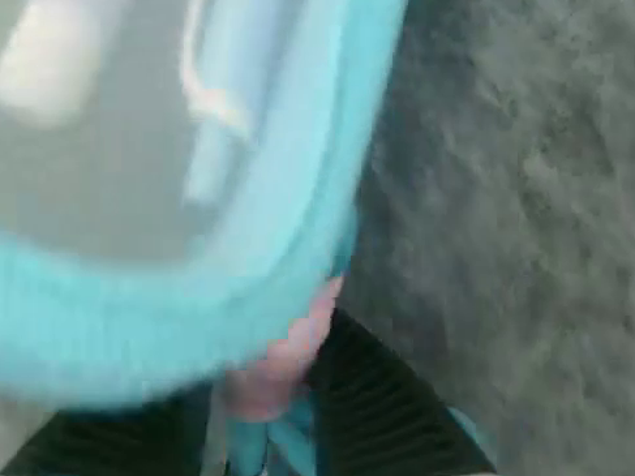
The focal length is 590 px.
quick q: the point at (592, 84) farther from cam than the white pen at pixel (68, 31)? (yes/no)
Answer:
Yes
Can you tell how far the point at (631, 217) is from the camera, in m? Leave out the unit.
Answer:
0.159
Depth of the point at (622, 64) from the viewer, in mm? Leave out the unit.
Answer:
157
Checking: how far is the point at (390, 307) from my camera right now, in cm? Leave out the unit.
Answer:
14.8
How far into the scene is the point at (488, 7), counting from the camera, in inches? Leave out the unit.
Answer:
5.9
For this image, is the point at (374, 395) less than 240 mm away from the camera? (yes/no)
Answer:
Yes
